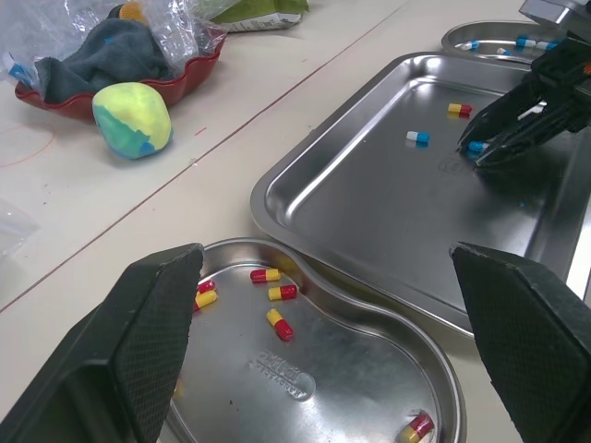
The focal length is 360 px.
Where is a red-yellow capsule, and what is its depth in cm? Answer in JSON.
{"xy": [280, 325], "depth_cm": 20.9}
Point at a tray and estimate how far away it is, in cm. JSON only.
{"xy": [357, 366], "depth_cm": 19.0}
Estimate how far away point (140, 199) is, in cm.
30.3
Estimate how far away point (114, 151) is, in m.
0.327
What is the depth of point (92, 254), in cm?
26.6
